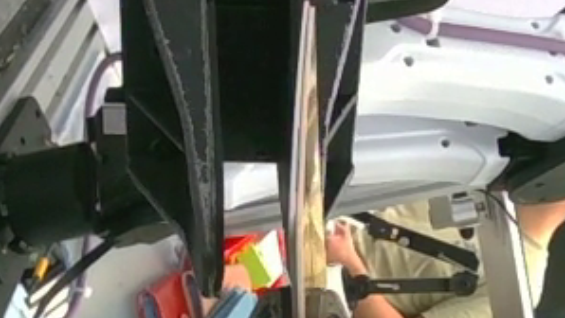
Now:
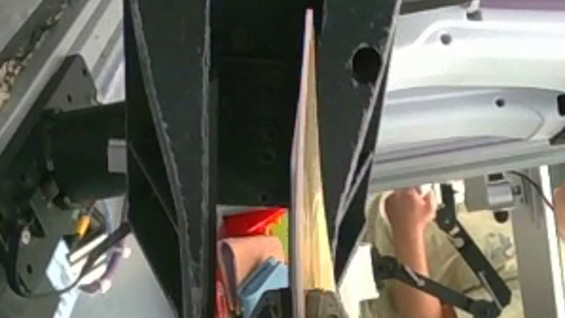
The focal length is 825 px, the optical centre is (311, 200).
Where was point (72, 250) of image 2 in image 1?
[31, 293]
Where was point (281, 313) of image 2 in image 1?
on the gripper
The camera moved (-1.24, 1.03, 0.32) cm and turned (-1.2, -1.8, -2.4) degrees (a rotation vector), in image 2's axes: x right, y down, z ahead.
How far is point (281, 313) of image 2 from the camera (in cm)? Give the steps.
Match in image 1: it moves with the camera, so can't triangulate
Depth by eye ≈ 12.7 cm
